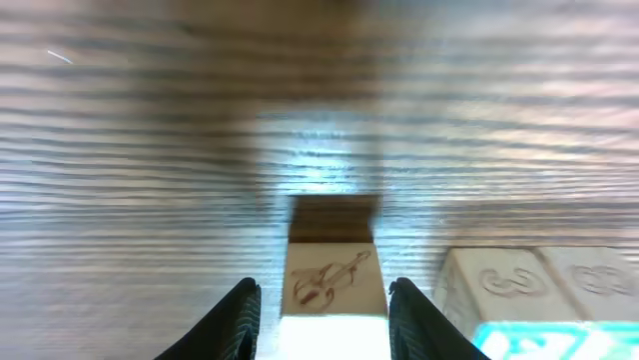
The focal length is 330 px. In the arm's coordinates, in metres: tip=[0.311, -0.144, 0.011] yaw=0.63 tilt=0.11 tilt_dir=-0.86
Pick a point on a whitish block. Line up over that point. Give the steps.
Whitish block: at (332, 280)
Spot straight below the gripper: (317, 295)
Offset right in the image ≈ 0.005 m
Offset up in the image ≈ 0.005 m
Image right, in the arm's axes = (cos(yaw), sin(yaw)) = (cos(0.63), sin(0.63)) = (0.808, 0.589)
Image up, in the arm's axes = (-sin(yaw), cos(yaw)) = (-0.589, 0.808)
Move = offset right × image right + offset up × image up = 0.005 × (0.808, 0.589) + 0.005 × (-0.589, 0.808) = (0.001, 0.007) m
Goal = tip + move = (0.311, -0.144) + (0.001, 0.007) = (0.312, -0.137) m
Length of the move = √(0.001² + 0.007²) = 0.007 m
Already lined up (within 0.02 m)? 0.007 < 0.02, so yes
